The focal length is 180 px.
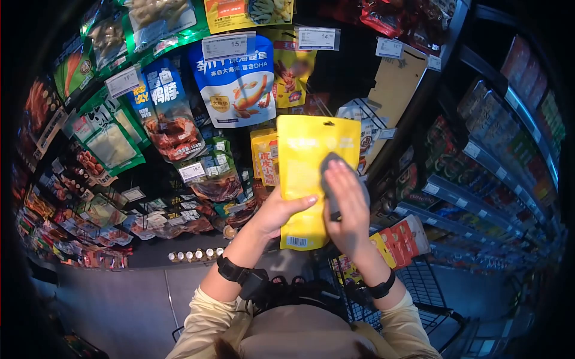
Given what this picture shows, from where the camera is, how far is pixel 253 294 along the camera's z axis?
27.7 cm

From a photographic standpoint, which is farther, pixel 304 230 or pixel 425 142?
pixel 425 142

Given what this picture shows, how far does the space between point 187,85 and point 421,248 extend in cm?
98.4

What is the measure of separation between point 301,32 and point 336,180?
0.795 feet

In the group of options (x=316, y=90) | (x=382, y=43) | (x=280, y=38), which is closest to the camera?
(x=382, y=43)

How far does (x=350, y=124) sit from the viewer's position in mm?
309

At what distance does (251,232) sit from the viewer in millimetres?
296

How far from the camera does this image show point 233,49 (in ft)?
0.709

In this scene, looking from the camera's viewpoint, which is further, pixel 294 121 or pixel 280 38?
pixel 280 38

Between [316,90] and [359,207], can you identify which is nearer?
[359,207]

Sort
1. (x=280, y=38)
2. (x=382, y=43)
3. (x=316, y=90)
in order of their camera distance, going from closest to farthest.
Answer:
(x=382, y=43) < (x=280, y=38) < (x=316, y=90)

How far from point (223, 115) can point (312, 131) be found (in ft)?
0.863

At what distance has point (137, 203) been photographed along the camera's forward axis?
2.462ft

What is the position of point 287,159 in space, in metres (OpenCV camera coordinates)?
(-0.008, -0.032, 0.276)

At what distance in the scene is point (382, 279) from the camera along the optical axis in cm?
27.9

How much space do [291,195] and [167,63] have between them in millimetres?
353

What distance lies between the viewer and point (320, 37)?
0.231 metres

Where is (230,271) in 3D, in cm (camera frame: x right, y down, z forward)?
(-11.1, 15.9, 28.3)

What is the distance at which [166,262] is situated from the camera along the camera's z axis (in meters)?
1.193

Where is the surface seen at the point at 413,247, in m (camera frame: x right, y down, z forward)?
(0.501, 0.280, 0.613)

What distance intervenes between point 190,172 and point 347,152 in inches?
14.74

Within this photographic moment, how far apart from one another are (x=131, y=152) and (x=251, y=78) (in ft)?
1.263

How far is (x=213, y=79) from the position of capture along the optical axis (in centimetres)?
31.9
